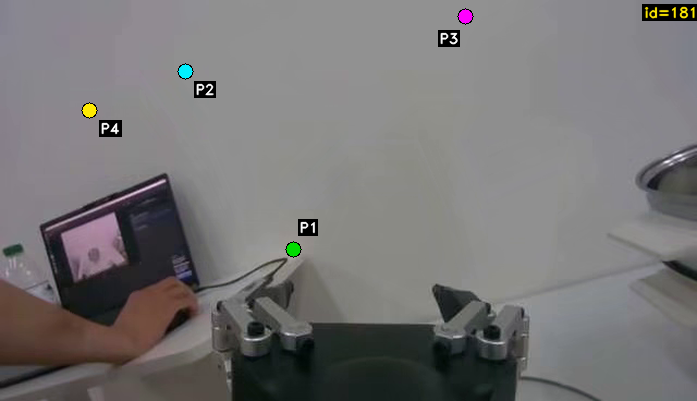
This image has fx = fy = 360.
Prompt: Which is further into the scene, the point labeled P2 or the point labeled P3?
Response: the point labeled P2

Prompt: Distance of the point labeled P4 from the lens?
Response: 30.4 in

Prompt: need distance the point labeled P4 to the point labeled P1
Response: 21.4 in

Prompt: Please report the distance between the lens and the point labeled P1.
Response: 28.7 in

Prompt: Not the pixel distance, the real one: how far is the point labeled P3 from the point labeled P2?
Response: 21.1 in

